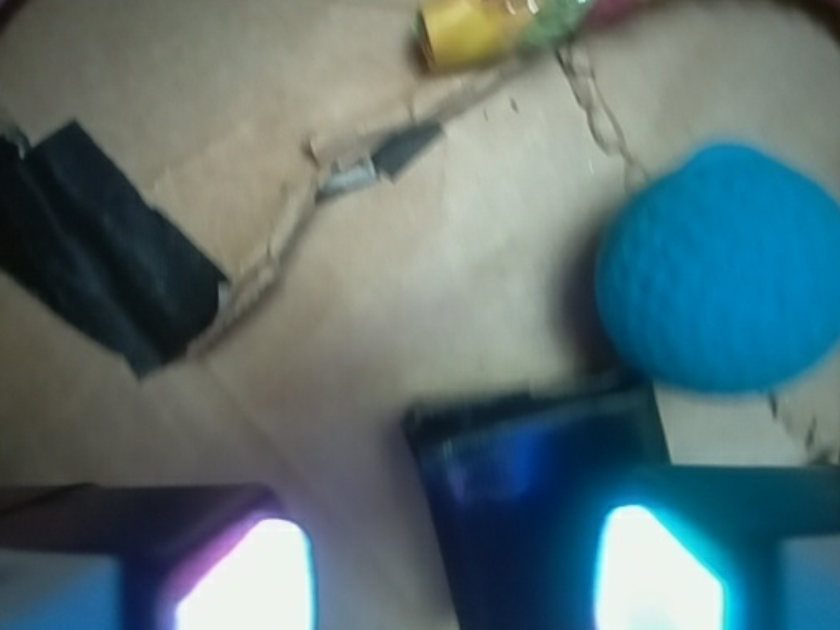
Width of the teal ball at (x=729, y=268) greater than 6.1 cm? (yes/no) No.
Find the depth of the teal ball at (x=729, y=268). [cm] Close to 7.5 cm.
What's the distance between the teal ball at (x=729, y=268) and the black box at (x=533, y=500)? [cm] roughly 4.6 cm
